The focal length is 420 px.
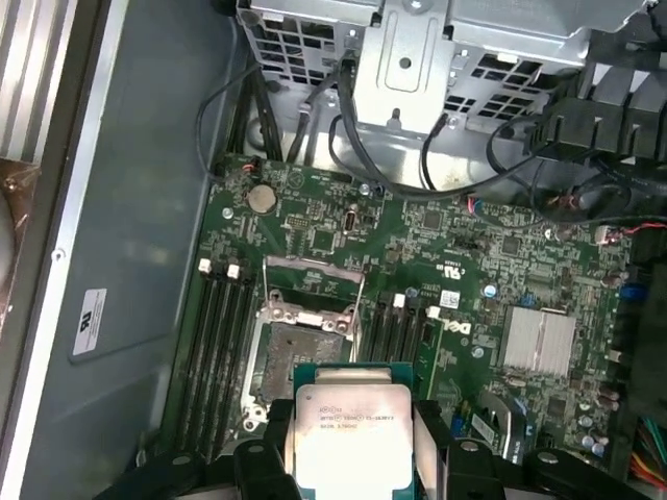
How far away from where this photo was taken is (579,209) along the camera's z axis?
0.289 m

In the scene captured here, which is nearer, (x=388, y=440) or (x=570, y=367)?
(x=388, y=440)

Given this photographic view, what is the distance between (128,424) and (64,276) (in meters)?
0.144

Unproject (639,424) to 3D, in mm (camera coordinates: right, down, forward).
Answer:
(204, 113, 271)

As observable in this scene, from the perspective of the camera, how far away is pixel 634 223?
0.287 metres

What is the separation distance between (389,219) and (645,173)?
0.495 ft

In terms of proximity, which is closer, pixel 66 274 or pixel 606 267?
pixel 66 274

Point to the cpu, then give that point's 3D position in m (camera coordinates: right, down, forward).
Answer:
[350, 428], at (0.007, 0.064, 0.152)

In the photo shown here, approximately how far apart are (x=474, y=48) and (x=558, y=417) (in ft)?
0.817

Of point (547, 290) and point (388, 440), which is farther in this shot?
point (547, 290)

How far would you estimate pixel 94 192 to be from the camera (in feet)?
0.557

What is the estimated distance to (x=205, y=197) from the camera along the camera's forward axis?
29.9cm

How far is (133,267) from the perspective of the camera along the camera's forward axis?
0.220 meters

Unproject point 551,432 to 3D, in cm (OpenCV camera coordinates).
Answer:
(15.5, 12.5, 28.7)

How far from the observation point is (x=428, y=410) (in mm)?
142

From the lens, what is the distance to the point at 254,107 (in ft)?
1.050

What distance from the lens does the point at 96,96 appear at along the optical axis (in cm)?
15.3

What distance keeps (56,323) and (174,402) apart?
0.541 ft
